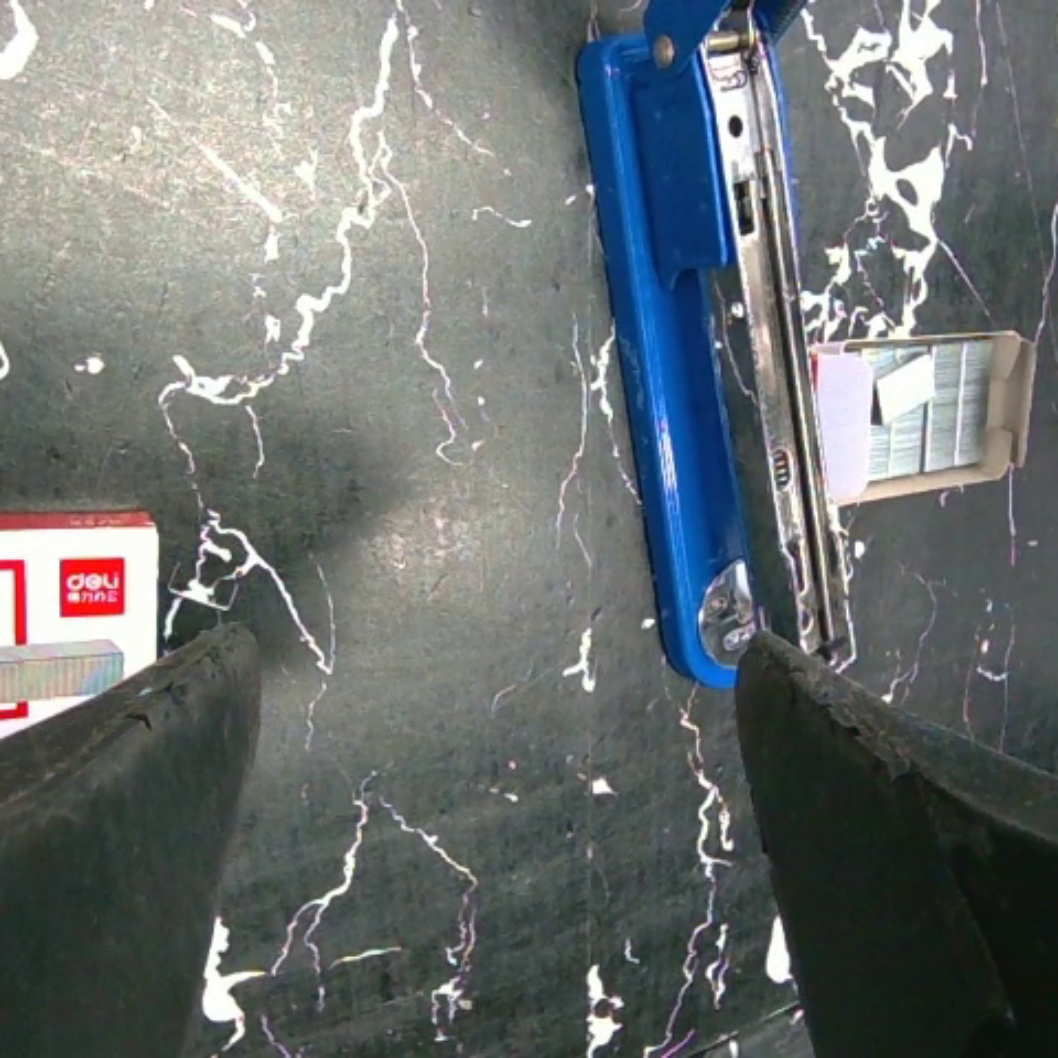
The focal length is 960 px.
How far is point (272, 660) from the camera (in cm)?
19.0
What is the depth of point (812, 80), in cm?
22.2
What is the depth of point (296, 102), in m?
0.17
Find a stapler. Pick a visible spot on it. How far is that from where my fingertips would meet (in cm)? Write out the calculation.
Where the fingertips would meet: at (494, 652), depth: about 14.9 cm
Stapler: at (679, 82), depth: about 18.0 cm
Ahead = object depth - fingertip depth = 18.0 - 14.9 = 3.1 cm
Right of the fingertips: about 3.5 cm
Down from the fingertips: about -10.4 cm
Total distance = sqrt(ahead^2 + right^2 + down^2) = sqrt(3.1^2 + 3.5^2 + (-10.4)^2) = 11.4 cm
